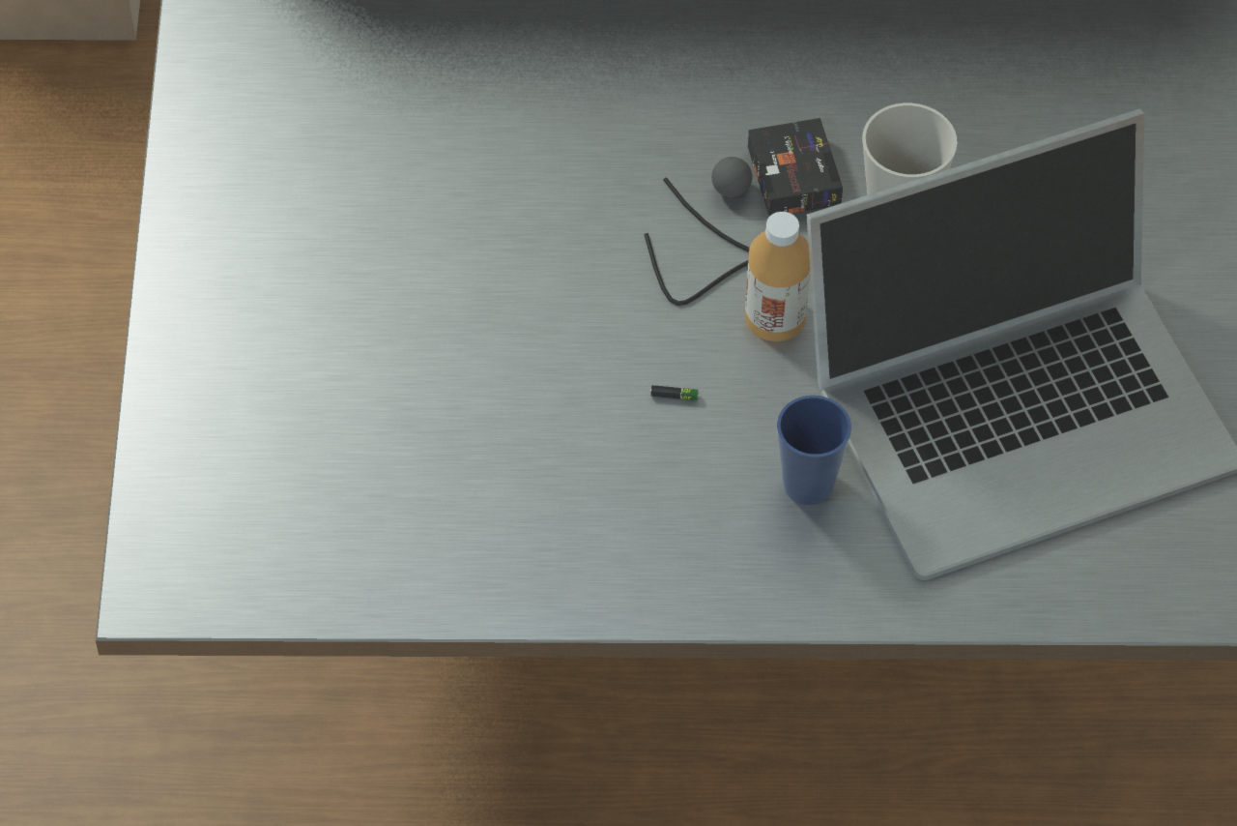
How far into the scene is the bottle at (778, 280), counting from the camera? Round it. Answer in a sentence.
I'd estimate 10 ft.

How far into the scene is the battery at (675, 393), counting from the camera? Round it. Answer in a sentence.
I'd estimate 10 ft.

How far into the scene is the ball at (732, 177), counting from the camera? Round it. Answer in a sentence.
I'd estimate 11 ft.

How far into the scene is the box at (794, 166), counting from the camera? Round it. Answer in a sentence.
I'd estimate 11 ft.

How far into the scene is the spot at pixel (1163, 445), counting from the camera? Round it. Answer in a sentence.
I'd estimate 10 ft.

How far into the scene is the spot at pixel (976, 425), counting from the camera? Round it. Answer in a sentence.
I'd estimate 10 ft.

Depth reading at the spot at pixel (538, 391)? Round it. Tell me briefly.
Roughly 10 ft from the viewpoint.

